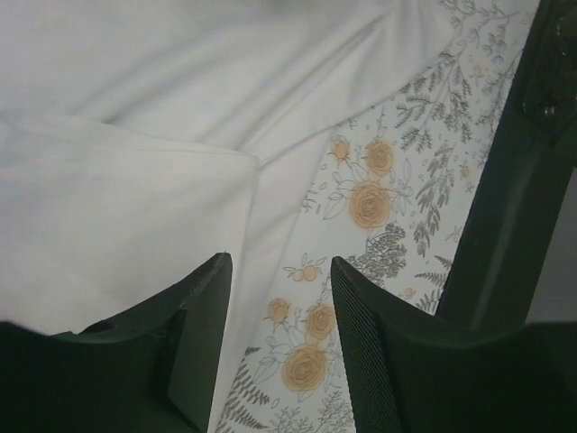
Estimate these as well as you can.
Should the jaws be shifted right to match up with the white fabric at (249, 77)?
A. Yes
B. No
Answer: B
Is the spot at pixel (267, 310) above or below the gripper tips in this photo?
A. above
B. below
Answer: B
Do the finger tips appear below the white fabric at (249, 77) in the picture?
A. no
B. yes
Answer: B
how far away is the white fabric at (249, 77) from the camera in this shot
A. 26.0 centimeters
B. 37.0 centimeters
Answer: A
